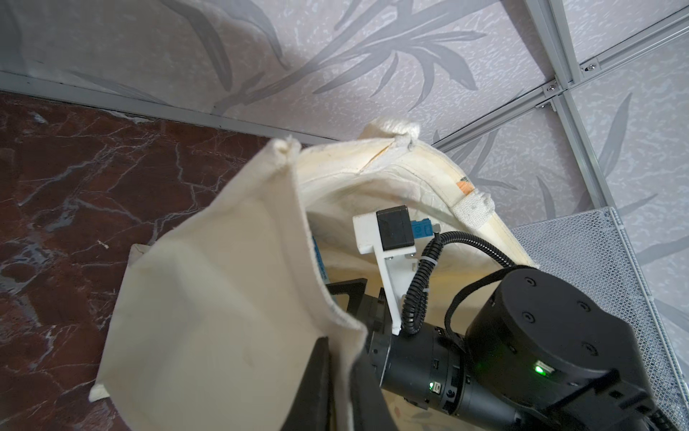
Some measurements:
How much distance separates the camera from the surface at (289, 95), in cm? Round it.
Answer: 41
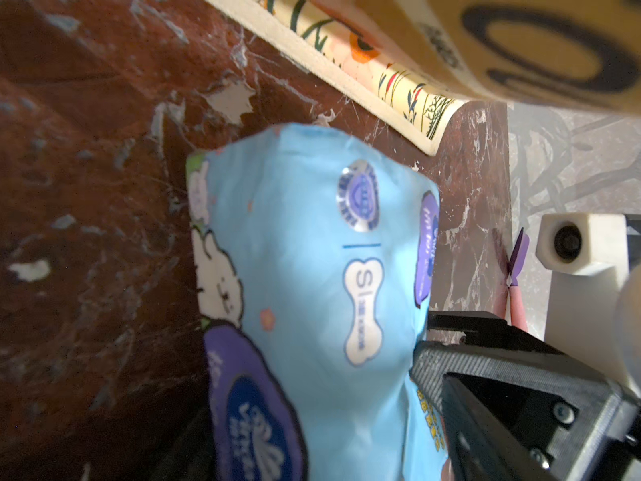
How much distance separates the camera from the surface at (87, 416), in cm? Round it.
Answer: 8
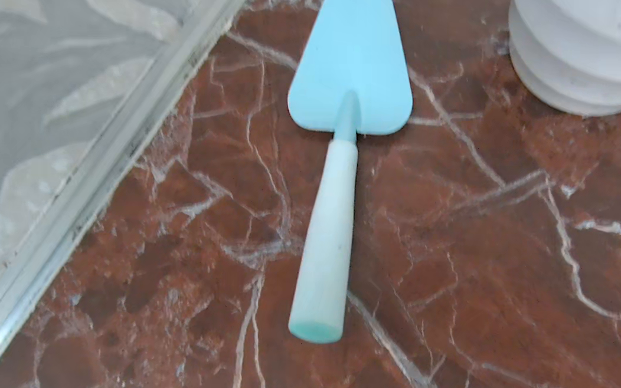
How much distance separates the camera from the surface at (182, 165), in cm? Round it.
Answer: 25
